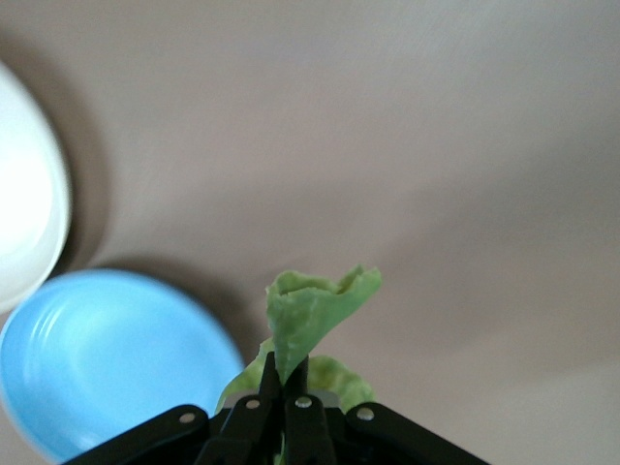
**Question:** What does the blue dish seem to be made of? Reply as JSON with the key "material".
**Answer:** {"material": "plastic"}

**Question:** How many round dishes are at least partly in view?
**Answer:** Two round dishes are at least partly in view.

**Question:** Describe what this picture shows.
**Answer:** A black gripper holds a piece of green leafy lettuce above a plain pale surface, with a blue dish and part of a white dish on the left.

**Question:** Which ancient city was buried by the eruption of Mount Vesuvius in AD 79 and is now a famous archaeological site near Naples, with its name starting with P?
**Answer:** Pompeii

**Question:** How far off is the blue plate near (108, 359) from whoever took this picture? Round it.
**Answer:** Roughly 12 in

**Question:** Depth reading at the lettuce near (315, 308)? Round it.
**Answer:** Roughly 5 in

